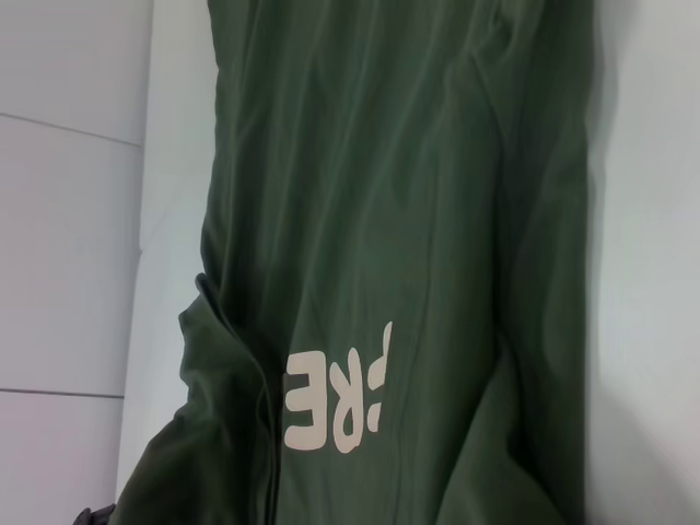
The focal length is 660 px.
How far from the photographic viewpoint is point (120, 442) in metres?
0.880

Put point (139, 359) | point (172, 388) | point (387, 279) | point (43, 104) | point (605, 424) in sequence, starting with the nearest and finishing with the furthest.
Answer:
point (605, 424), point (387, 279), point (172, 388), point (139, 359), point (43, 104)

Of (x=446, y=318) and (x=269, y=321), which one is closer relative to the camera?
(x=446, y=318)

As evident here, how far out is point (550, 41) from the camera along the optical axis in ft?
0.782

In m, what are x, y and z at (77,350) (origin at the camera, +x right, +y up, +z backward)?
(-0.388, -0.117, -0.929)

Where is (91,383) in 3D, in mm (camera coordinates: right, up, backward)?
(-366, -162, -924)

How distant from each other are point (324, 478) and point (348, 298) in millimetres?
94

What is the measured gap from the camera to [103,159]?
3.385 feet

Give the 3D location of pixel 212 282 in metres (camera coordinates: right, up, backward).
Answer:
(-0.119, -0.014, -0.550)

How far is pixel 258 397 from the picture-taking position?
0.411 m

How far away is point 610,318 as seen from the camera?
20.4cm

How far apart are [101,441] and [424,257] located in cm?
76.2

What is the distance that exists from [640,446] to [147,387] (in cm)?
68.3

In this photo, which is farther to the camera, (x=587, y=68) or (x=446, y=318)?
(x=446, y=318)

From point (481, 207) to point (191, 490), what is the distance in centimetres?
26.2

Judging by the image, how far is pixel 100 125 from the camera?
1045 millimetres

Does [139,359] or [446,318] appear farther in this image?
[139,359]

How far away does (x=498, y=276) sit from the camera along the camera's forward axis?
24.5 centimetres

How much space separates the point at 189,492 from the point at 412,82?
272mm

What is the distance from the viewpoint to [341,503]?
1.068 ft

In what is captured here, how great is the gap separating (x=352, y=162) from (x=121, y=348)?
69.7 centimetres

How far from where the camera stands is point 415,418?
278mm

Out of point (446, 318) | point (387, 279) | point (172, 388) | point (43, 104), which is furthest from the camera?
point (43, 104)
